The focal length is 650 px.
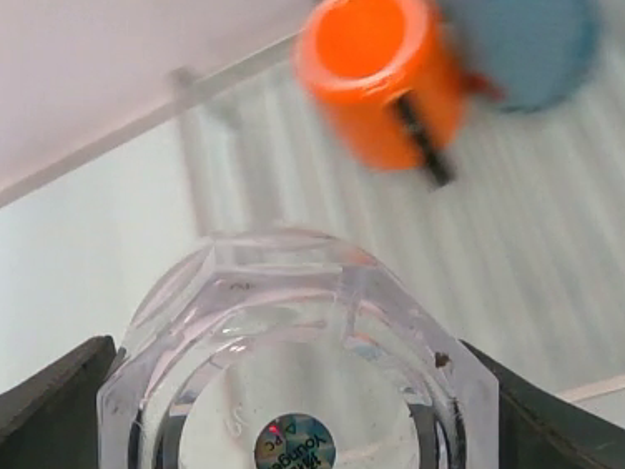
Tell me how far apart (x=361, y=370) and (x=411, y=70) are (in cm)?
28.1

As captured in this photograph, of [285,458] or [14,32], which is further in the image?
[14,32]

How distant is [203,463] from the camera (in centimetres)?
9.9

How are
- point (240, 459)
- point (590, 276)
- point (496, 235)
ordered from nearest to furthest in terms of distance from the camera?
1. point (240, 459)
2. point (590, 276)
3. point (496, 235)

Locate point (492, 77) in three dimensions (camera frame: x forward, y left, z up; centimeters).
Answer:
(38.1, -10.2, 8.9)

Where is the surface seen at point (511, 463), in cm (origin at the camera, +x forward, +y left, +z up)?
(10.1, -3.1, -3.6)

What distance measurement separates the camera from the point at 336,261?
4.17 inches

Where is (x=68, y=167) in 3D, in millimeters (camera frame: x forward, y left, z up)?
(620, 234, 64)

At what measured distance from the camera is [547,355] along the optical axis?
0.394m

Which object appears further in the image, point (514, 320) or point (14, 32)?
point (14, 32)

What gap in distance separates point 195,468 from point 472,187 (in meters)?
0.379

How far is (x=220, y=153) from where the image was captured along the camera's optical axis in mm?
552

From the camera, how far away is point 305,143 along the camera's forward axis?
1.702 ft

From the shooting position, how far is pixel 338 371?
0.329 feet

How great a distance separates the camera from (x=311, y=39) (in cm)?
38.6

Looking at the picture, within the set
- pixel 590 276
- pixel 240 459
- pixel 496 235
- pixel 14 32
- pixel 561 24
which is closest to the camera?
pixel 240 459

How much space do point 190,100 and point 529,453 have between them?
0.529 meters

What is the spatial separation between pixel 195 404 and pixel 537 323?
343 millimetres

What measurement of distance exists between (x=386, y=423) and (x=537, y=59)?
0.306 meters

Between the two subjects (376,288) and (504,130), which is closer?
(376,288)

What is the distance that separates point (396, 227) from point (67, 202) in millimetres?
327

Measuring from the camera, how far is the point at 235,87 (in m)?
0.566

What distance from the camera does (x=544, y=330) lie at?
39.9 centimetres
